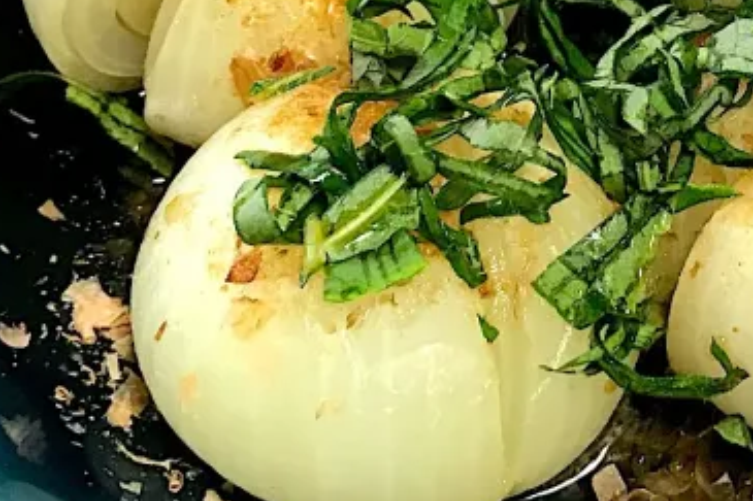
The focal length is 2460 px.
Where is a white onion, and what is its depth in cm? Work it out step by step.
Pixel: (364, 359)
Edges: (137, 277), (595, 433)
Size in the image = sqrt((595 - 137)^2 + (433 - 277)^2) = 484 px
Actual size ≈ 7.0 cm
Depth = focal length * actual size / size in the image = 2460 * 7.0 / 484 = 35.6 cm
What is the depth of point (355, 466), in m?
0.354
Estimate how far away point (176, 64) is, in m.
0.394
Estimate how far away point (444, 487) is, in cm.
35.8
